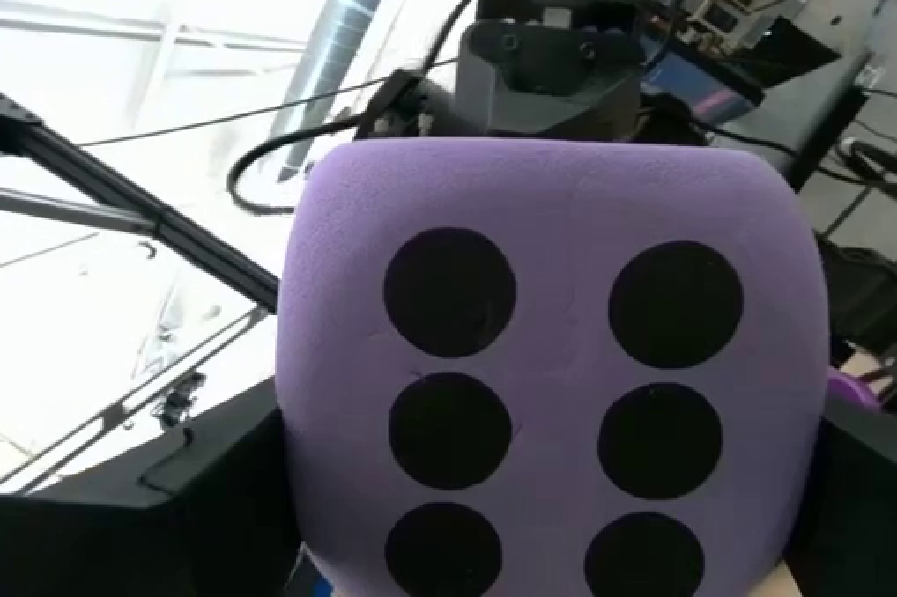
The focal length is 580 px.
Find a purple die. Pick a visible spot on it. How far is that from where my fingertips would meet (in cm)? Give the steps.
Where the fingertips would meet: pixel (537, 381), depth: about 10.9 cm
Purple die: pixel (552, 370), depth: about 7.6 cm
Ahead = object depth - fingertip depth = 7.6 - 10.9 = -3.3 cm
Right of the fingertips: about -0.1 cm
Down from the fingertips: about -0.7 cm
Total distance = sqrt(ahead^2 + right^2 + down^2) = sqrt((-3.3)^2 + (-0.1)^2 + (-0.7)^2) = 3.4 cm
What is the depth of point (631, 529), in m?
0.079
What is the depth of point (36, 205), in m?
0.580
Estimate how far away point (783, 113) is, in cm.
102.0
